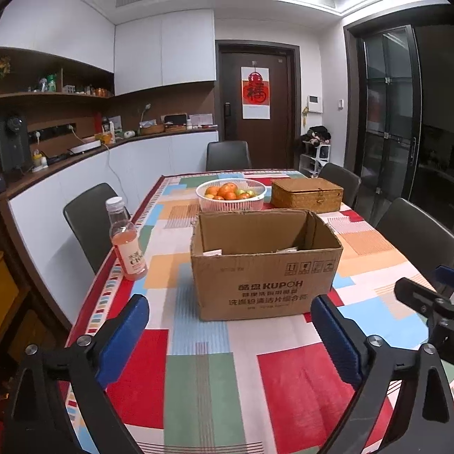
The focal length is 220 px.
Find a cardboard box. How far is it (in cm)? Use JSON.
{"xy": [252, 281], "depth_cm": 31.8}
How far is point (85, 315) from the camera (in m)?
0.364
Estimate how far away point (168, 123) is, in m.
1.936
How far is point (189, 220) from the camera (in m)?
0.731
